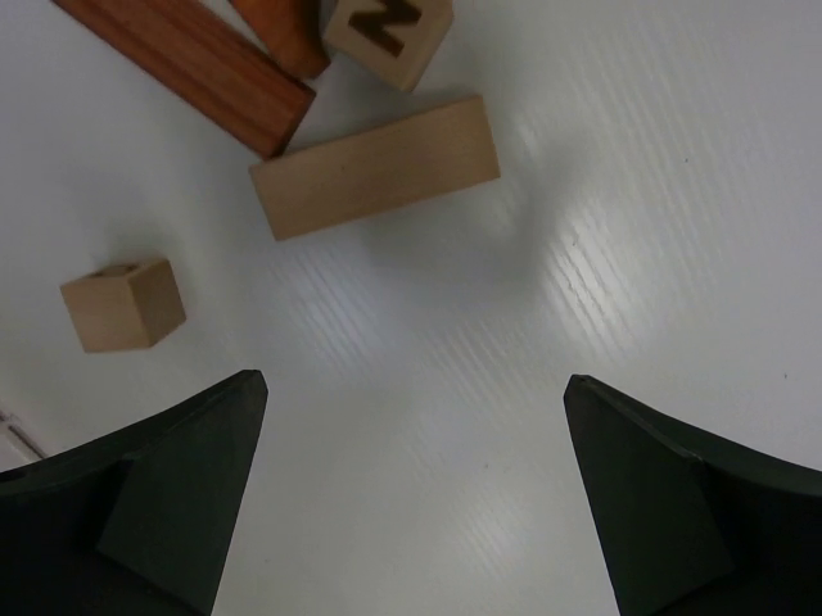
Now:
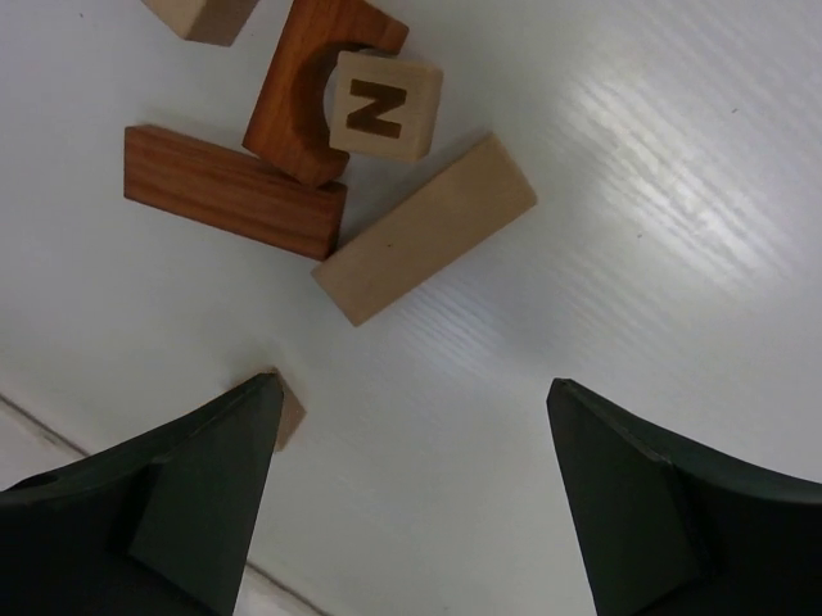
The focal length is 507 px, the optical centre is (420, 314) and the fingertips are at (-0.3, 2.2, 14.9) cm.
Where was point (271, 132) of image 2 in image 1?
out of view
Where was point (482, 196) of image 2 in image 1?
[452, 151]
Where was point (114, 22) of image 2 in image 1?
out of view
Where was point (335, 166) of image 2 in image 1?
[318, 63]
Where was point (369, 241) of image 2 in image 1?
[322, 157]
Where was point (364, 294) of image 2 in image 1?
[298, 210]
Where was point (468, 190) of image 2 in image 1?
[440, 141]
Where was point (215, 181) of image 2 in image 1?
[174, 28]
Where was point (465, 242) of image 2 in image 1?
[420, 190]
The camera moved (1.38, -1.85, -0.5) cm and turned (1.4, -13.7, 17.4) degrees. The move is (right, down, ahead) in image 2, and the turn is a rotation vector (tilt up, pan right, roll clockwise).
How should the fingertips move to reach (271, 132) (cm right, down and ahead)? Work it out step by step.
Same point in image 1: out of view, so can't triangulate
Depth: about 16.9 cm
Right of the camera = (x - centre x) * depth / focal length = (271 - 420) * 16.9 / 507 = -5.0 cm
Down from the camera = (y - centre y) * depth / focal length = (132 - 314) * 16.9 / 507 = -6.1 cm
Offset = (right, down, depth) - fingertips = (-5.0, -6.1, 16.9) - (-0.3, 2.2, 14.9) = (-4.7, -8.3, 2.0) cm
Would closing now pinch that exact spot? no
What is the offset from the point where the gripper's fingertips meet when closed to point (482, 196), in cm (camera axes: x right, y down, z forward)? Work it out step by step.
Same point in image 1: (452, 151)
Lens distortion: small
Without the rotation = (452, 151) rotated by (-1.4, 13.7, -17.4) degrees = (524, 139)
Parallax in y = 139 - 196 = -57 px
Pixels from centre = 139 - 314 = -175 px
Depth = (focal length * move down - pixels from centre * move ahead) / parallax = (507 * (-1.85) - (-175) * (-0.5)) / (-57) = (-937.95 - 87.5) / (-57) = -1025.45 / (-57) = 18.0 cm
Right of the camera = (x - centre x) * depth / focal length = (482 - 420) * 18.0 / 507 = 2.2 cm
Down from the camera = (y - centre y) * depth / focal length = (196 - 314) * 18.0 / 507 = -4.2 cm
Offset = (right, down, depth) - fingertips = (2.2, -4.2, 18.0) - (-0.3, 2.2, 14.9) = (2.5, -6.4, 3.1) cm
Would closing now pinch that exact spot? no
